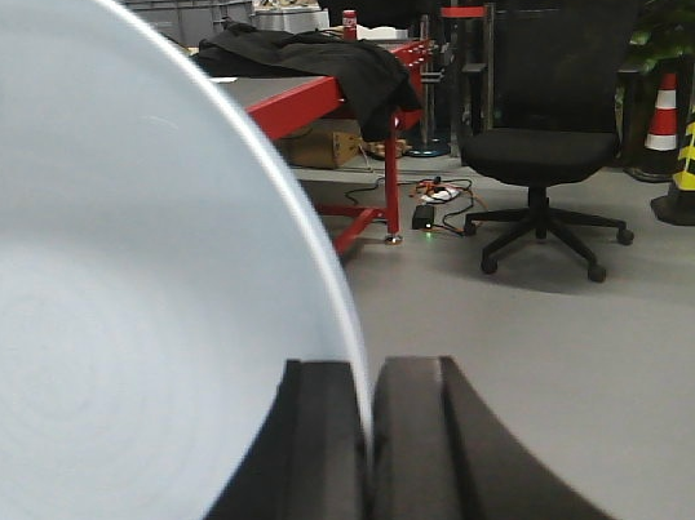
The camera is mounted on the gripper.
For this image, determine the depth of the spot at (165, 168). 13.7 cm.
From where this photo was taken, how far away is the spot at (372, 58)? 211.4 cm.
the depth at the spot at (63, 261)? 16.7 cm.
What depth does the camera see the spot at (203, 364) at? 15.4 cm.
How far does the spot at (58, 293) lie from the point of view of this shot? 16.7 cm.
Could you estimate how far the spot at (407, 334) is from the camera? 208.1 cm.
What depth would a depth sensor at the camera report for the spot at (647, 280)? 234.5 cm.
